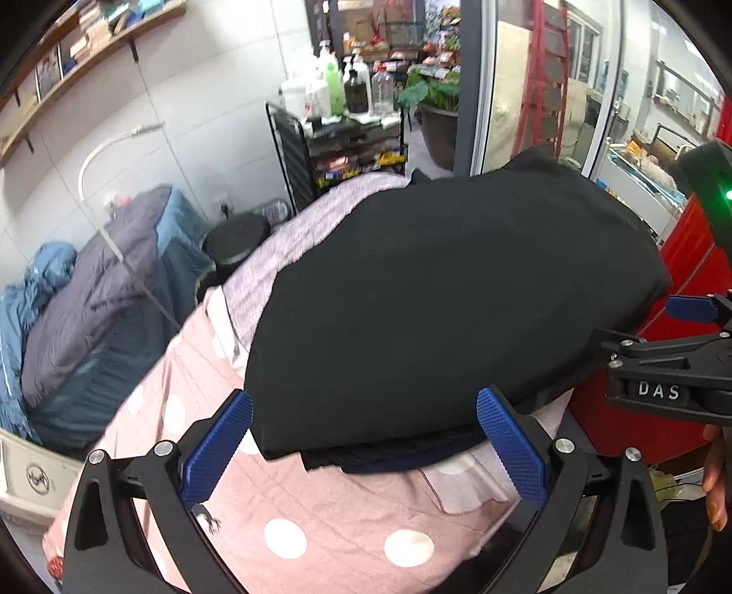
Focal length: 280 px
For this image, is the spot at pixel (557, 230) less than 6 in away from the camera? no
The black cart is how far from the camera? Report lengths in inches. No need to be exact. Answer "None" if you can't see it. 24 in
